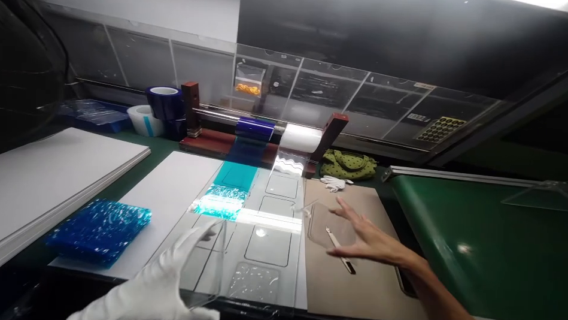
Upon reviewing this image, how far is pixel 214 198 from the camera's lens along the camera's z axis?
593 millimetres

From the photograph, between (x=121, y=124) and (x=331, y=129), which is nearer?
(x=331, y=129)

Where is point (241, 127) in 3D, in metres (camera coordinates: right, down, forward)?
(-0.153, -0.154, 0.652)

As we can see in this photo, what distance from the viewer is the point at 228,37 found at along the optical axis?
0.537 meters

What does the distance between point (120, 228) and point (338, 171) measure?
719mm

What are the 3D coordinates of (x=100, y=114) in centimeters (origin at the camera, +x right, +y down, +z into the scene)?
(-76.2, -24.8, 70.7)

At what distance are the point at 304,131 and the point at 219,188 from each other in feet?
1.312

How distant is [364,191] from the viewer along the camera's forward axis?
0.797 m

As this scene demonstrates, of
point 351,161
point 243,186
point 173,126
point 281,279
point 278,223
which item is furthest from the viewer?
point 351,161

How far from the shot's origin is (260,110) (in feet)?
2.496

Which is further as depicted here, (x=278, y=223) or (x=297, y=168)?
(x=297, y=168)

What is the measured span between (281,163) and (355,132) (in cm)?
37.5

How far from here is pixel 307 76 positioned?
0.601 metres

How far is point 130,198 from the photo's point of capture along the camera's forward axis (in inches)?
55.69

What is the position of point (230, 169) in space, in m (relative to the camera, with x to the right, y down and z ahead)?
(-0.200, 0.047, 0.680)

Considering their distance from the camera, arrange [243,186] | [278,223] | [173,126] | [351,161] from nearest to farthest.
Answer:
[278,223] < [243,186] < [173,126] < [351,161]

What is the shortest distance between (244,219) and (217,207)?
9.6 cm

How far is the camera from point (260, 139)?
0.691m

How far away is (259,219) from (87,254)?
1.278 ft

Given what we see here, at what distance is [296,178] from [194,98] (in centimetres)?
54.1

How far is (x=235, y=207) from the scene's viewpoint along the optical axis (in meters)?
0.591

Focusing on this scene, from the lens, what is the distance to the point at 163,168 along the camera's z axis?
4.734 feet

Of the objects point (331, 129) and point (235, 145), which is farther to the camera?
point (235, 145)
